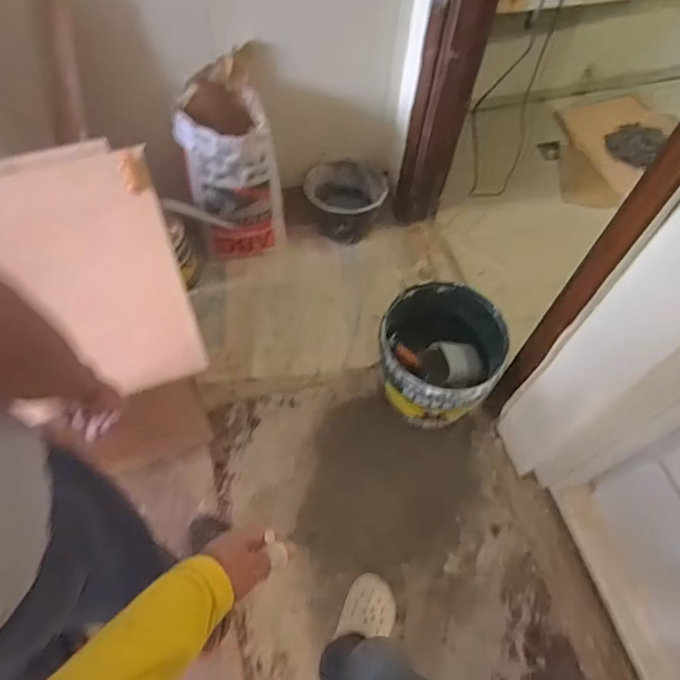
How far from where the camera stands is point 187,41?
1350 mm

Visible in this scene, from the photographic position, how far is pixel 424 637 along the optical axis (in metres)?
1.244

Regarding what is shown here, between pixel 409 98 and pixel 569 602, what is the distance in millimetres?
1509

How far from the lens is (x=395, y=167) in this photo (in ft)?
5.947

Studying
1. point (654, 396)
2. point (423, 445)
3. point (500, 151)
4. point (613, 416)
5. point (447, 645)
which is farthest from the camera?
point (500, 151)

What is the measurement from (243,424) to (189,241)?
2.046ft

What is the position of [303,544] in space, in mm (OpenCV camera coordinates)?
(-92, 522, 1339)

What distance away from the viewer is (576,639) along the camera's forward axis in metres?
1.315

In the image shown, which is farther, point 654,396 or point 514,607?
point 514,607

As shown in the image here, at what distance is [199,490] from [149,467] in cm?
14.4

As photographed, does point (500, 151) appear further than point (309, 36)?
Yes

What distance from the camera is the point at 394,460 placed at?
1.406 metres

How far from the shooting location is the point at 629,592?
48.21 inches

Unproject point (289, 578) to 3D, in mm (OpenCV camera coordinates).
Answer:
(-124, 588, 1291)

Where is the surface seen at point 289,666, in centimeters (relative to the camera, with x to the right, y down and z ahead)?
(-11.6, 75.3, 120.8)

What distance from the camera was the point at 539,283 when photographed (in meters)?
1.775

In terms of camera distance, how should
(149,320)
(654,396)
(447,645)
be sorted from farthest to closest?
(447,645), (654,396), (149,320)

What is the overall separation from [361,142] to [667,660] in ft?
5.323

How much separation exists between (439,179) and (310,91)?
0.536 metres

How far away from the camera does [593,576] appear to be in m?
1.313

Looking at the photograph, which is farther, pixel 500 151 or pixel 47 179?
pixel 500 151

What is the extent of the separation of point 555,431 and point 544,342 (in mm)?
232

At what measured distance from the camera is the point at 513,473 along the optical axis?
1.464 m
